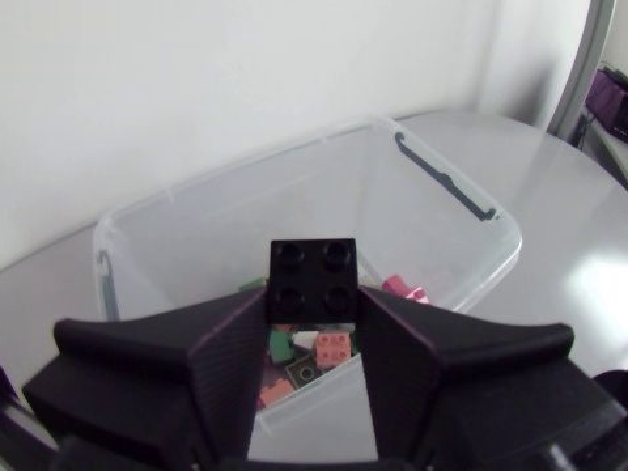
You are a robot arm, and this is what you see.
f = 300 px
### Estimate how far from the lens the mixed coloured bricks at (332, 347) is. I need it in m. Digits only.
0.263

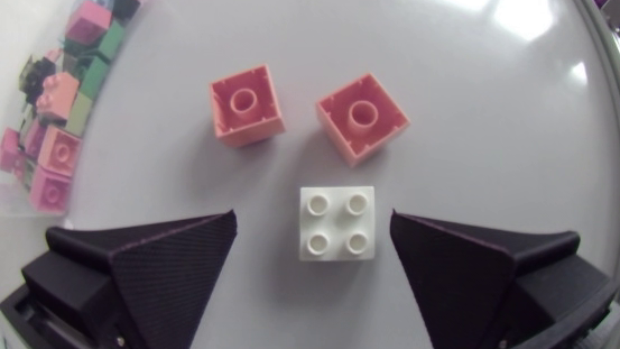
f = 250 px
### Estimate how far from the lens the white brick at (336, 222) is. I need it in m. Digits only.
0.103

